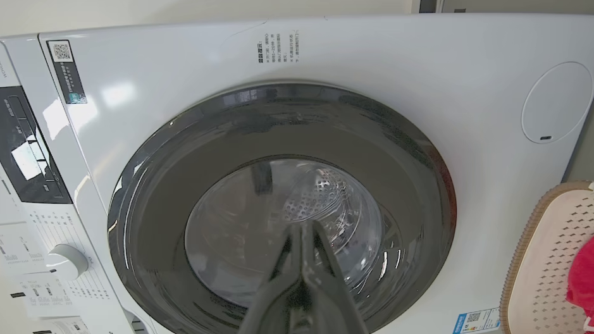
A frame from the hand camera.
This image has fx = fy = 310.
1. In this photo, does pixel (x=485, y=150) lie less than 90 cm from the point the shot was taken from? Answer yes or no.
yes
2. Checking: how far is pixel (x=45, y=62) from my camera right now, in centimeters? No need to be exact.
Roughly 33 cm from the viewpoint.
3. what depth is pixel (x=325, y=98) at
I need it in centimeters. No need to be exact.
32 cm, roughly.
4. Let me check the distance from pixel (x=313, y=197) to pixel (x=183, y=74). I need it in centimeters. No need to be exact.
24 cm or so.
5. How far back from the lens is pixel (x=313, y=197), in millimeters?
Roughly 462 mm.
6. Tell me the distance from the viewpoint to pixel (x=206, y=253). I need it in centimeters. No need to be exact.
Roughly 47 cm from the viewpoint.
